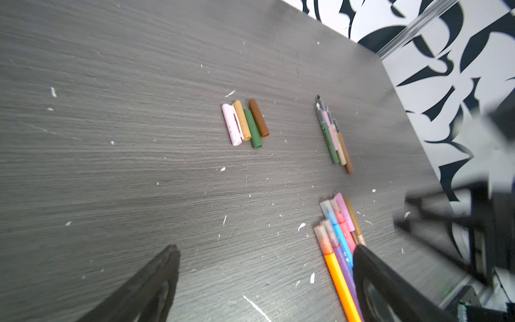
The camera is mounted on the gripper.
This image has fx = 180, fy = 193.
<question>Ignoring left-right and up-down, how far ahead of the fingers along the approach axis is the pink cap at 228,109? (in centimeters)</question>
<answer>19.6 centimetres.</answer>
<question>Ignoring left-right and up-down, how far ahead of the fingers along the approach axis is the brown pen at 346,199? (in centimeters)</question>
<answer>18.2 centimetres.</answer>
<question>how much do we translate the arm in the plane normal to the approach direction to target the pink cap at 228,109
(in centimeters)</question>
<answer>Left 4.8 centimetres; up 2.6 centimetres.</answer>
<question>Work out how far left or right the brown pen at 346,199 is from the claw. (in centimeters)</question>
<answer>Right 14.5 centimetres.</answer>
